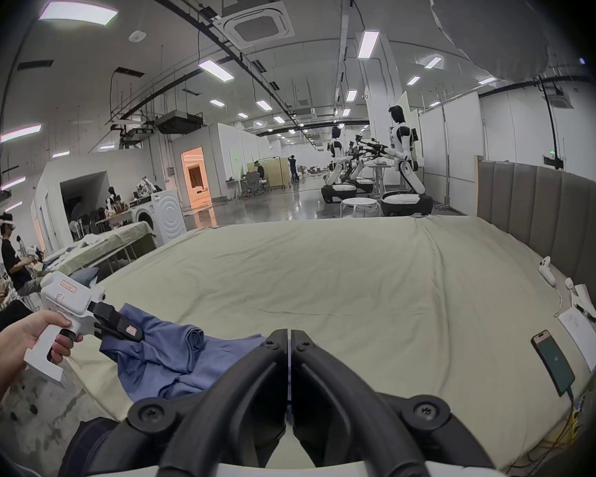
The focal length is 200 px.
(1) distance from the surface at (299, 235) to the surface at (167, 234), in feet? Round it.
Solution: roughly 8 feet
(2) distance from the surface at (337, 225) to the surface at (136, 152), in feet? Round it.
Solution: roughly 28 feet
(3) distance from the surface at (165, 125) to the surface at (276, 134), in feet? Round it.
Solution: roughly 15 feet
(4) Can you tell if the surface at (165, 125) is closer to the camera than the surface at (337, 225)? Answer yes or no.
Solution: no
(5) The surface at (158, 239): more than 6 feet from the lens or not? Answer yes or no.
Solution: yes
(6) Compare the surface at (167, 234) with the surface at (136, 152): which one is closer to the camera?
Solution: the surface at (167, 234)
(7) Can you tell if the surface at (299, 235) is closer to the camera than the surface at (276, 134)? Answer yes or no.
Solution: yes
